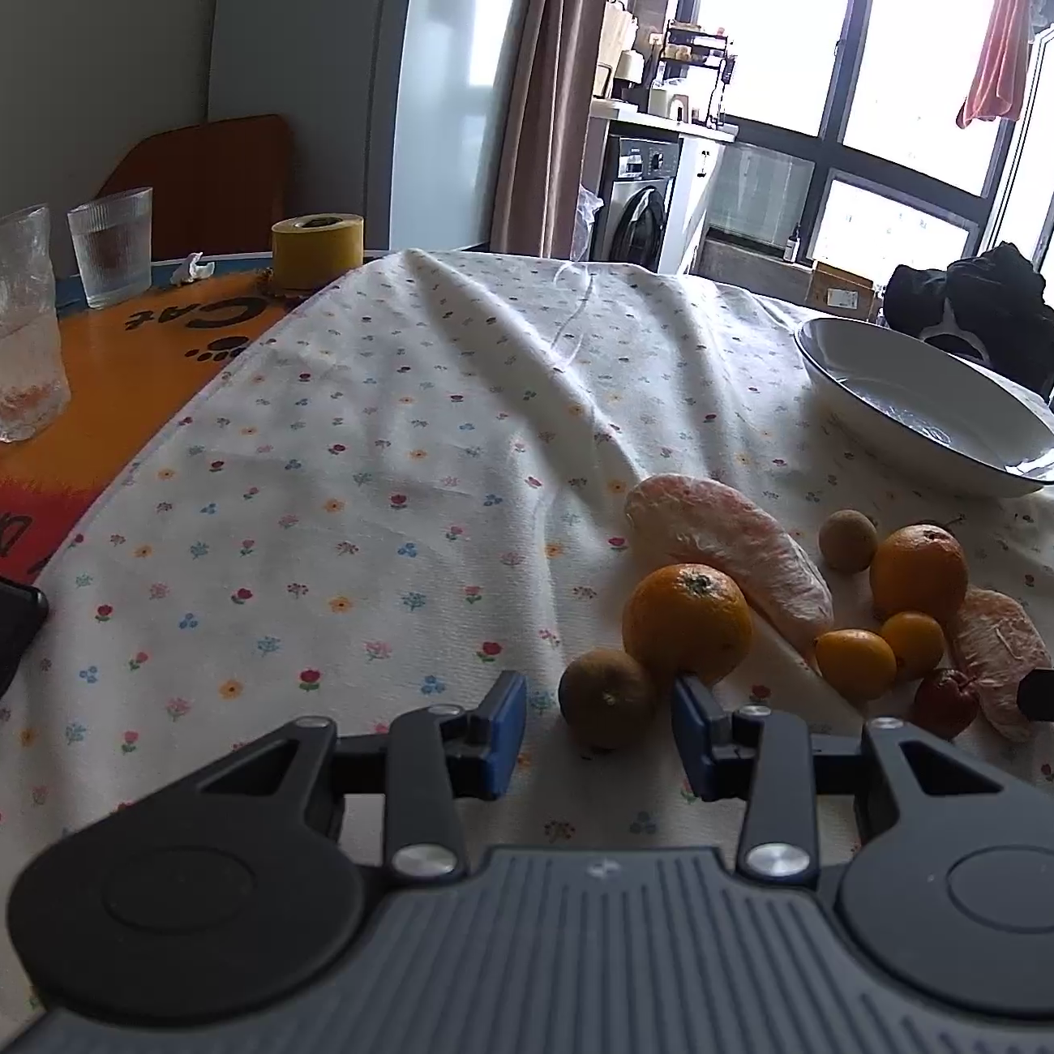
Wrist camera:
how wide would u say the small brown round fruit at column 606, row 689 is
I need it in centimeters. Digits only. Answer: 2.5
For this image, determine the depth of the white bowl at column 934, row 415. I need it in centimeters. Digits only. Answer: 38.4
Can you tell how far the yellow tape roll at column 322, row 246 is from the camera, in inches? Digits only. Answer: 15.7
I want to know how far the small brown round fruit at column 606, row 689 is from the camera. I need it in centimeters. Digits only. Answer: 15.3
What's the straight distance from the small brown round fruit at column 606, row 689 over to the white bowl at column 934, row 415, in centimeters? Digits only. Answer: 35.8
